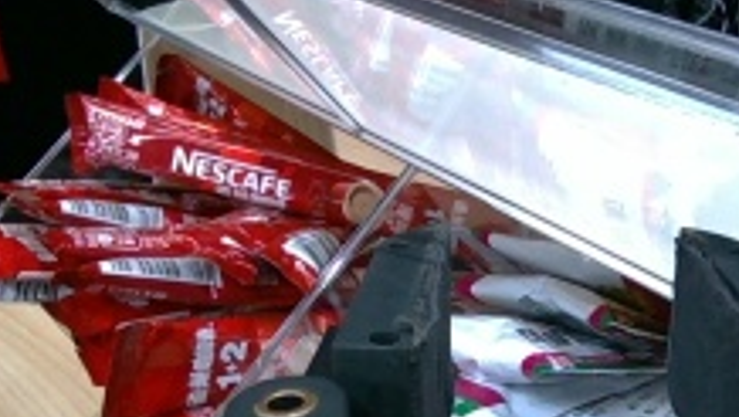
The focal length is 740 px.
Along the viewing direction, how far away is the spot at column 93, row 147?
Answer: About 0.257 m.
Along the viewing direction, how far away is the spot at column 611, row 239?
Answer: About 0.161 m.
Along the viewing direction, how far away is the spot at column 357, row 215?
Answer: About 0.244 m.
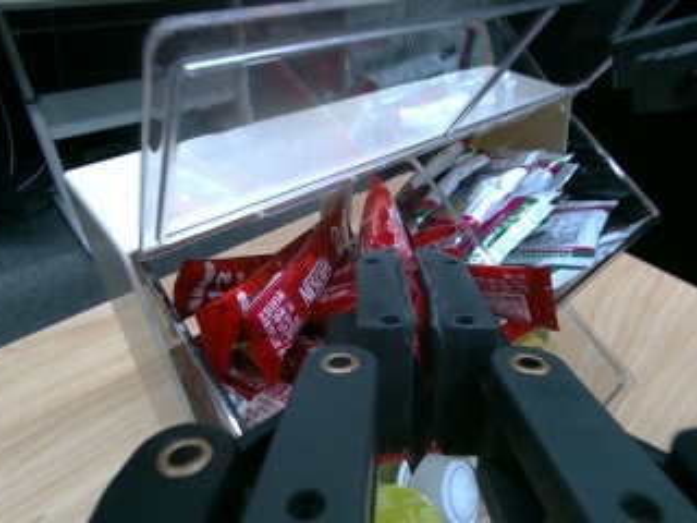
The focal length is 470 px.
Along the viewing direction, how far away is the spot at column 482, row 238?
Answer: About 0.239 m.
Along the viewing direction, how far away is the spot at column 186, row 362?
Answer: About 0.156 m.
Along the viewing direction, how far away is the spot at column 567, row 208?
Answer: About 0.280 m.
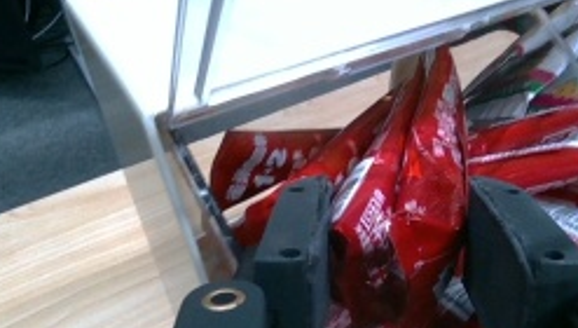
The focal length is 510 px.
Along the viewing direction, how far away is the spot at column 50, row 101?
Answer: About 1.655 m.
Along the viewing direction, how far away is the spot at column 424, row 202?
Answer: About 0.094 m.
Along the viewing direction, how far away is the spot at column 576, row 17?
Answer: About 0.202 m.
